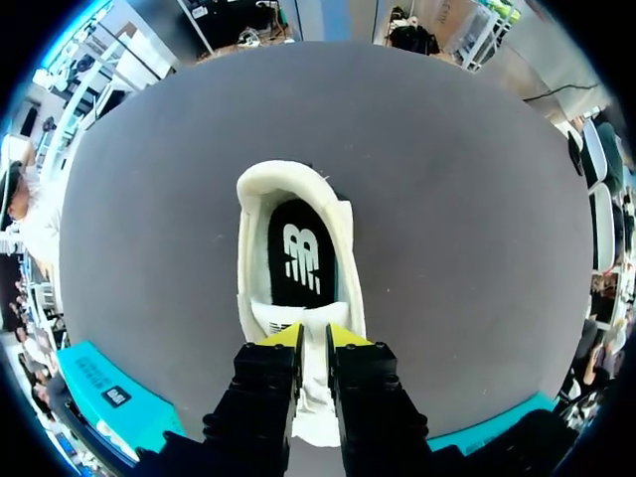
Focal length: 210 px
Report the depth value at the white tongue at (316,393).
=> approx. 5.0 in
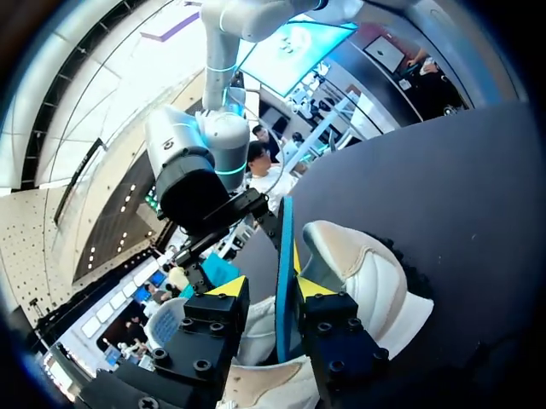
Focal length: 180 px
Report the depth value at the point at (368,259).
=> approx. 3.4 in
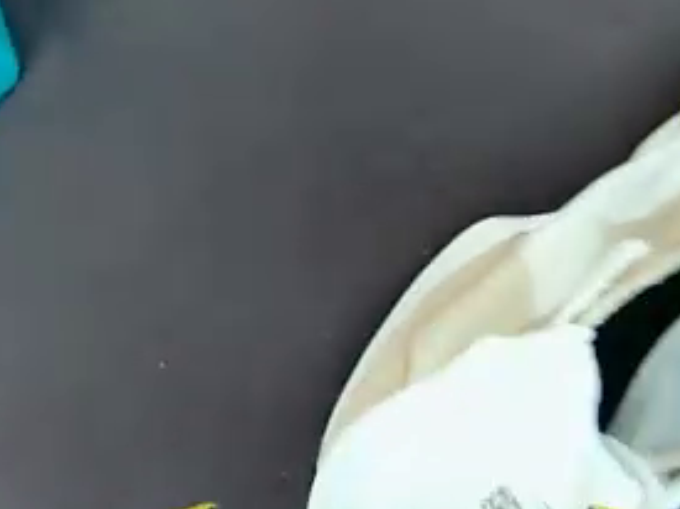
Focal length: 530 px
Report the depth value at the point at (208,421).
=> approx. 8.6 in
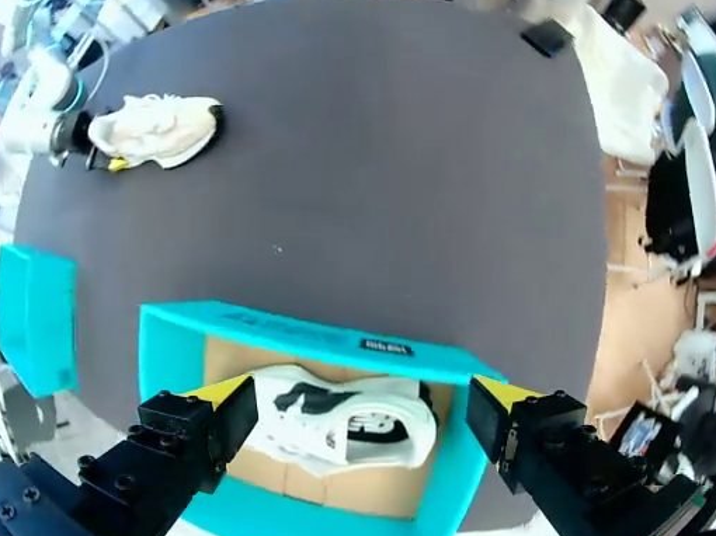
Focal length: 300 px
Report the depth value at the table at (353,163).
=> approx. 15.3 in
